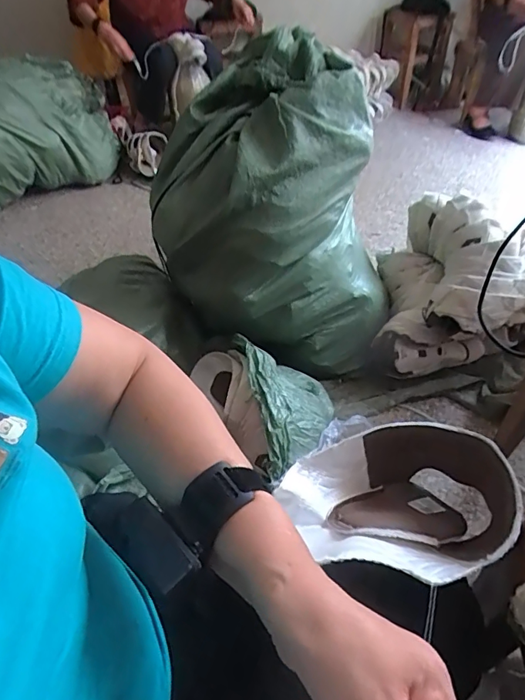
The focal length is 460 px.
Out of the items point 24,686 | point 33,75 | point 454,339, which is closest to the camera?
point 24,686

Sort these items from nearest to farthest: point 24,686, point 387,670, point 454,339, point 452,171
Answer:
1. point 24,686
2. point 387,670
3. point 454,339
4. point 452,171

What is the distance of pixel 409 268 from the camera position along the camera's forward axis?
42.96 inches

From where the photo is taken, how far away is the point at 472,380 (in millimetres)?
1055

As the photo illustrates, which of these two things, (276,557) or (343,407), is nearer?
(276,557)

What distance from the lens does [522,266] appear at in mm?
935

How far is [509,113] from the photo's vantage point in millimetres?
2176

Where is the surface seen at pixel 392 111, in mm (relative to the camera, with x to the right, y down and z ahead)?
(680, -1248, 2416)

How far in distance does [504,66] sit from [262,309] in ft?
5.821

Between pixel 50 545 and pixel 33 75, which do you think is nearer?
pixel 50 545

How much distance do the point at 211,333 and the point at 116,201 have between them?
3.498ft

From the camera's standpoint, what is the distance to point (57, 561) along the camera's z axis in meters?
0.218

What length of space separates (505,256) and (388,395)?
0.372m

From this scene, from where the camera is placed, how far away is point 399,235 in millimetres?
1529

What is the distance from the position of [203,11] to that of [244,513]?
260.0cm

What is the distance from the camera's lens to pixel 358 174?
929mm

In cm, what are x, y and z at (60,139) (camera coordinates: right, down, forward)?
(-76.1, -79.2, 173.8)

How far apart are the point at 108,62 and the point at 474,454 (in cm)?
259.5

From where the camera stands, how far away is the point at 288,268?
0.920 meters

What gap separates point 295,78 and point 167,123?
1508 mm

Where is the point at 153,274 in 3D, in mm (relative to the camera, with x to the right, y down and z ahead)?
(-261, -181, 1106)

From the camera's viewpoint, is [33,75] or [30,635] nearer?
[30,635]

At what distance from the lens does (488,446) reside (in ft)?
1.315
